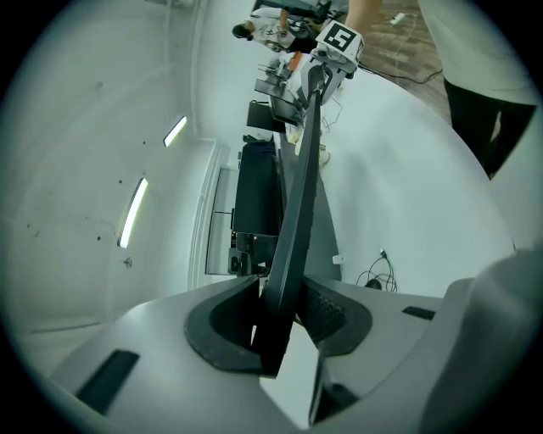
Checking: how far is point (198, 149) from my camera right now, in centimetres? Approximately 366.9cm.
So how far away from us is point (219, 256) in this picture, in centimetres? Looks like 310.1cm.
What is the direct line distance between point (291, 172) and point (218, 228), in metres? Approximately 3.234m.
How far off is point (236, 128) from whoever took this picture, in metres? 3.441m, roughly.
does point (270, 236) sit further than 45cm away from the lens Yes
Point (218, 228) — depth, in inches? 133.3in or so.
